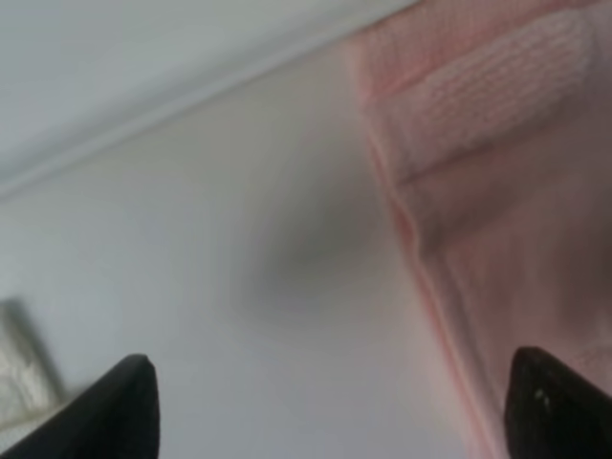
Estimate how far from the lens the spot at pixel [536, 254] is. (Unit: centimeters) 14.6cm
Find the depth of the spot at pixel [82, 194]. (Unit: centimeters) 13.5cm
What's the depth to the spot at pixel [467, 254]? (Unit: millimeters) 146mm
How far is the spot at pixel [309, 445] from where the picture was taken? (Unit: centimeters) 15.9cm
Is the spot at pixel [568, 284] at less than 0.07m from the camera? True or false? false
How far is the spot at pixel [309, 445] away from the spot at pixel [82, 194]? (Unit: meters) 0.088m
